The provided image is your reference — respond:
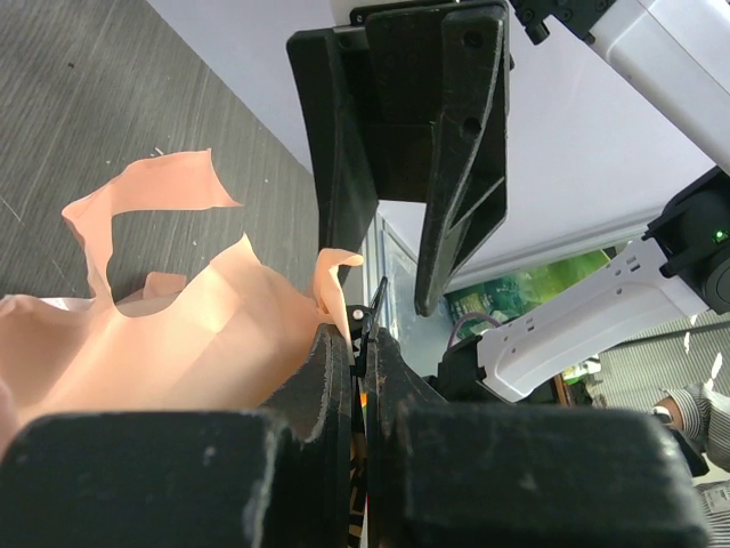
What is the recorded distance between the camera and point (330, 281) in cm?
14.9

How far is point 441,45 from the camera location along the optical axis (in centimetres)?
18.4

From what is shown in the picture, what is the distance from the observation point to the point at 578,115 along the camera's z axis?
0.56 metres

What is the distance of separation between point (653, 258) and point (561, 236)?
45.7 centimetres

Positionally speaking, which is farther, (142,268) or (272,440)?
(142,268)

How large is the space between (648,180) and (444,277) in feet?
2.09

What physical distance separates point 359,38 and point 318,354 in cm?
15.4

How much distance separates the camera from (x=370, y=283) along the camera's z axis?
61.4 cm

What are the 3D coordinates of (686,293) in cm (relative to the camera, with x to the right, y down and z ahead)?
(24.5, 1.3, 33.9)

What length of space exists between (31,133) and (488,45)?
0.824 feet

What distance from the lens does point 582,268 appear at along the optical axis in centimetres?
82.2

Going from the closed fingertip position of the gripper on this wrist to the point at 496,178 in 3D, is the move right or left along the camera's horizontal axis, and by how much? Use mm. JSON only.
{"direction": "right", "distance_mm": 66}

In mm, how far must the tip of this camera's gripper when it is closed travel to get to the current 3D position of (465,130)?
93

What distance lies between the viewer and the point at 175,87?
1.222 feet

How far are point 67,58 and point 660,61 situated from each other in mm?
362

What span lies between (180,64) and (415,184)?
27.1 cm

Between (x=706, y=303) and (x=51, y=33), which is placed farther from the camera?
(x=706, y=303)

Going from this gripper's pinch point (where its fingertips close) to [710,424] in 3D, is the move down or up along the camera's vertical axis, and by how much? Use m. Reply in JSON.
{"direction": "down", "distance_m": 0.168}

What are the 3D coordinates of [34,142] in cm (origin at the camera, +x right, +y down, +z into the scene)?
(-18.8, -7.6, 25.2)

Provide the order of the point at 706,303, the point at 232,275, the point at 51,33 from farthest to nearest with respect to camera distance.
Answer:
the point at 706,303 > the point at 51,33 > the point at 232,275

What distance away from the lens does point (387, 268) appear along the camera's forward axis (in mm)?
677

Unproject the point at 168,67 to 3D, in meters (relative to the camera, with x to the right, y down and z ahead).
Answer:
(-0.165, -0.174, 0.371)

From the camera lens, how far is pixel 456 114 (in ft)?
0.58

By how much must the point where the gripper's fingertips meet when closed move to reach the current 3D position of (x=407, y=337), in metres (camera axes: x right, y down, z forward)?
(0.065, 0.072, 0.519)

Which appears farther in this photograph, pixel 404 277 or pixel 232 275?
pixel 404 277

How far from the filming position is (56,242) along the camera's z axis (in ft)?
0.81

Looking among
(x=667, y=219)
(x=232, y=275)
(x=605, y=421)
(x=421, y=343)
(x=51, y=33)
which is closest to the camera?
(x=605, y=421)
